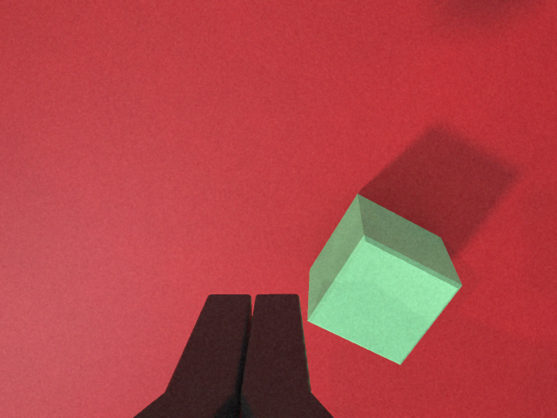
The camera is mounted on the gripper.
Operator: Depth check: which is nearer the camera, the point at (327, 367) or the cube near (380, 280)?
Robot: the cube near (380, 280)
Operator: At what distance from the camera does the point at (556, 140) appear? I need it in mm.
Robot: 168 millimeters
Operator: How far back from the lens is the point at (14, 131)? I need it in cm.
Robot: 18.2 centimeters
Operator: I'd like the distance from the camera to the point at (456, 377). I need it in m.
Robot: 0.208 meters
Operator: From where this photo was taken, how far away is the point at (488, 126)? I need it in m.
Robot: 0.168 meters
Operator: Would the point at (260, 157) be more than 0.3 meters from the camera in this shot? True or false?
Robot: false
